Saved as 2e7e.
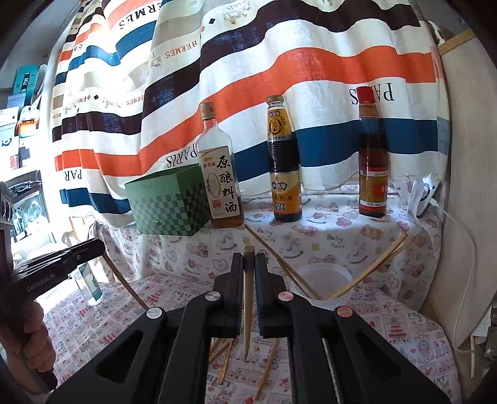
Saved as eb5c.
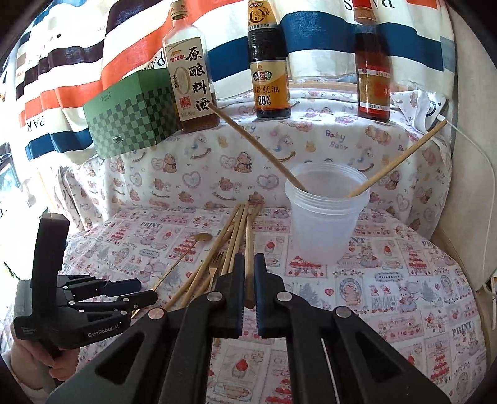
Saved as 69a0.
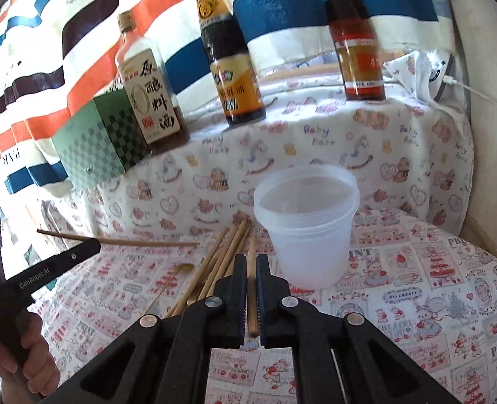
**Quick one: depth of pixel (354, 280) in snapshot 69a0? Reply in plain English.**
Close to 0.19 metres.

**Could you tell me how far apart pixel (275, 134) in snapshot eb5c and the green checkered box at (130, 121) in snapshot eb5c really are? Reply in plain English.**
I'd say 0.24 metres.

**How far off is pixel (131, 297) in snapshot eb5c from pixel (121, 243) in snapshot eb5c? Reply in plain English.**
I get 0.18 metres.

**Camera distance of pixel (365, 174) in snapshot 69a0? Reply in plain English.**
Roughly 0.25 metres.

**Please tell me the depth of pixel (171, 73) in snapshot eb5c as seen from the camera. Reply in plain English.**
Around 0.22 metres.

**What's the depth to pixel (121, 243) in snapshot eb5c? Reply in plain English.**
About 0.30 metres.

